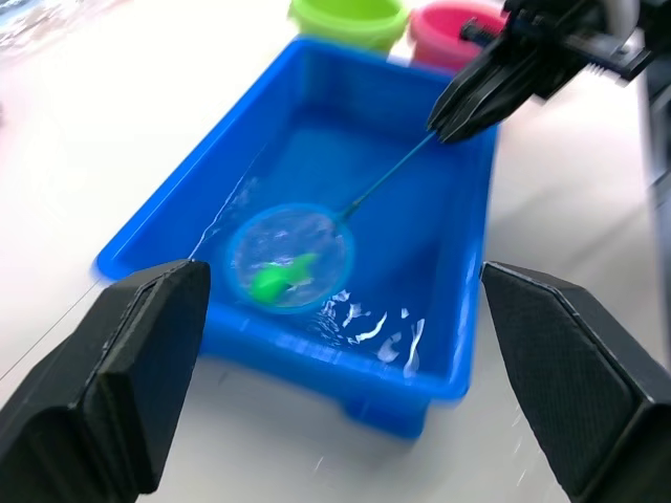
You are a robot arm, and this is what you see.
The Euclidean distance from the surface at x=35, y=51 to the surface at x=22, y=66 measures 5.0 cm.
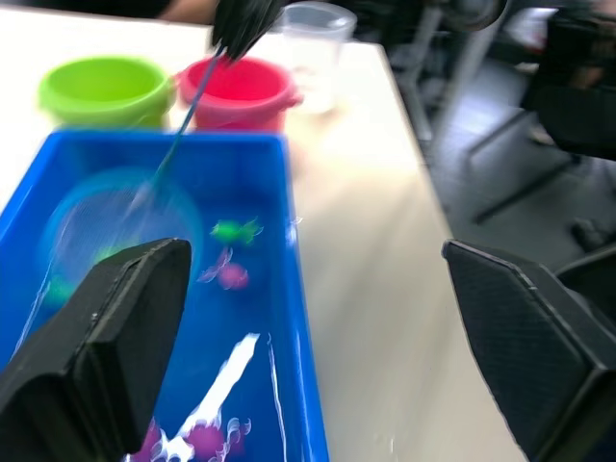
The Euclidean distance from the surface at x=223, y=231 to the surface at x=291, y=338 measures 13.6 cm.
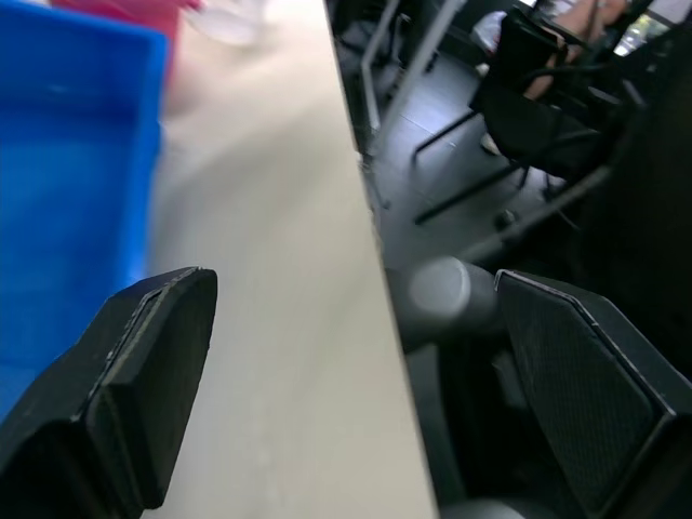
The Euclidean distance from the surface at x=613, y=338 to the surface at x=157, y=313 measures 7.4 cm.
